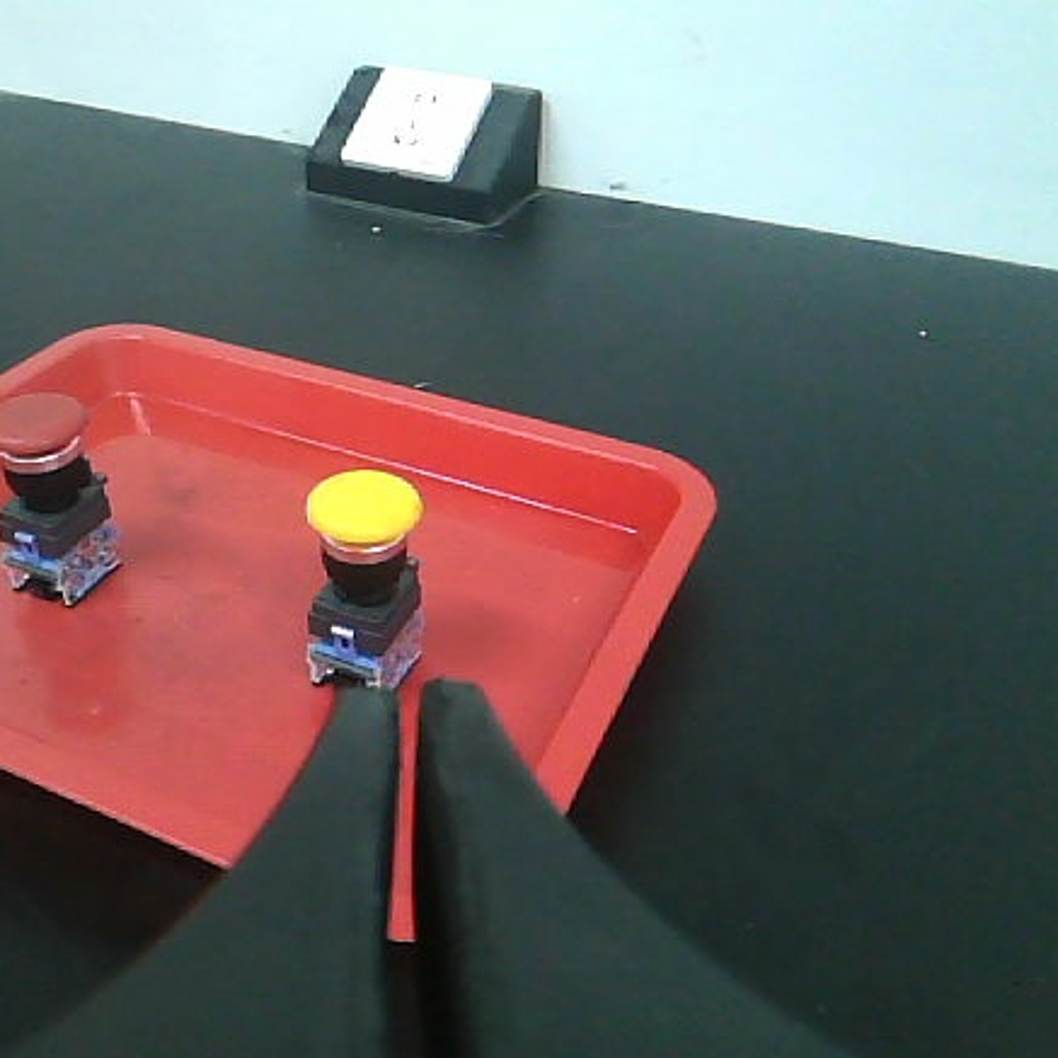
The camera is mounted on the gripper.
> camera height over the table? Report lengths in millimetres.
309 mm
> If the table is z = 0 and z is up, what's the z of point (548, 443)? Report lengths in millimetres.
31 mm
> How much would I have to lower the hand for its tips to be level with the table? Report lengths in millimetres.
217 mm
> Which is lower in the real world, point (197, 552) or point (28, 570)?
point (197, 552)
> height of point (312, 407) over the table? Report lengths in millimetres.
20 mm
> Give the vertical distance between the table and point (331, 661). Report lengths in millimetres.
20 mm
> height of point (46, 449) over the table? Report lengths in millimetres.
76 mm
